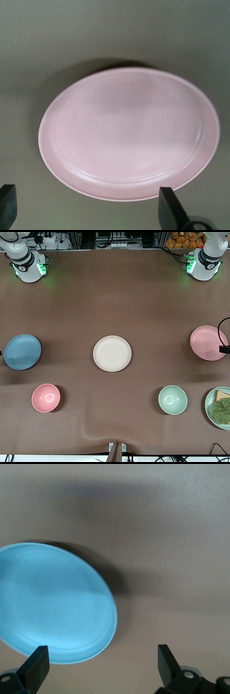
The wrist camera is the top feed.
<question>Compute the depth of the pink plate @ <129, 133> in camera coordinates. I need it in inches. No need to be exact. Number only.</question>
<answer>11</answer>
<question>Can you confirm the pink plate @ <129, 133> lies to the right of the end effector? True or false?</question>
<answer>true</answer>
